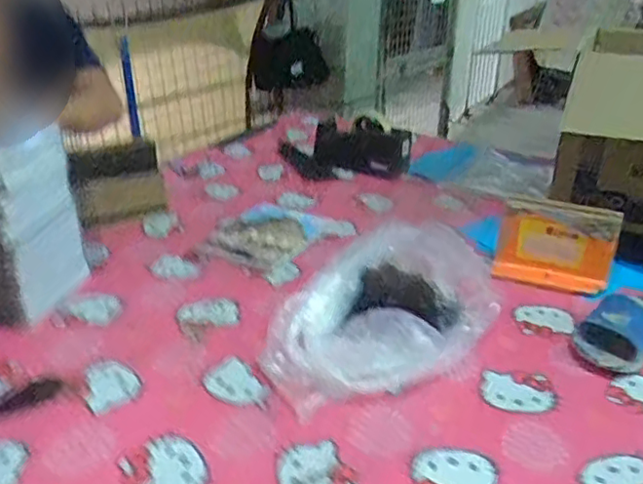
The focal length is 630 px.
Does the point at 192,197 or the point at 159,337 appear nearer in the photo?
the point at 159,337

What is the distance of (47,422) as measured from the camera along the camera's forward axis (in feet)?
2.110

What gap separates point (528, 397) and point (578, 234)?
322mm

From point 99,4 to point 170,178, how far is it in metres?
0.961

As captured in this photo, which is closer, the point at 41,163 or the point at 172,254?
the point at 41,163

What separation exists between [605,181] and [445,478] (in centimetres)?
66.1

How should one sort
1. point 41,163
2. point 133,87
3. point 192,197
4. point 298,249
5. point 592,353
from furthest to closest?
1. point 133,87
2. point 192,197
3. point 298,249
4. point 41,163
5. point 592,353

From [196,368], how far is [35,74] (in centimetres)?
68.9

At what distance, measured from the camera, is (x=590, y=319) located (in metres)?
0.773

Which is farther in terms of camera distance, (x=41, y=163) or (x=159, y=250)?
(x=159, y=250)

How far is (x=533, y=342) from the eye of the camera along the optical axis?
788 millimetres

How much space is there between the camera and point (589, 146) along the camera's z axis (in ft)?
3.076

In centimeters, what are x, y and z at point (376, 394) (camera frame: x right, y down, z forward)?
(5.9, 16.5, 67.5)

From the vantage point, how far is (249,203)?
48.21 inches

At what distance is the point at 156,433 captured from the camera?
2.063 ft

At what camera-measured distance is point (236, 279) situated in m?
0.917

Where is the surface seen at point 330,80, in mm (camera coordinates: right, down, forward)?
(34, -598, 2320)

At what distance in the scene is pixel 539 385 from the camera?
70.5 cm

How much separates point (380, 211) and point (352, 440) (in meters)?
0.617

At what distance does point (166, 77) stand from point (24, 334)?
61.35 inches

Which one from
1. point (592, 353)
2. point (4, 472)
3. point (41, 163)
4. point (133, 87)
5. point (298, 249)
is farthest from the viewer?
point (133, 87)

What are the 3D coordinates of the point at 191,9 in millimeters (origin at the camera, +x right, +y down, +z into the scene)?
(-483, -863, 2323)

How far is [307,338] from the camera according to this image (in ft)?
2.366
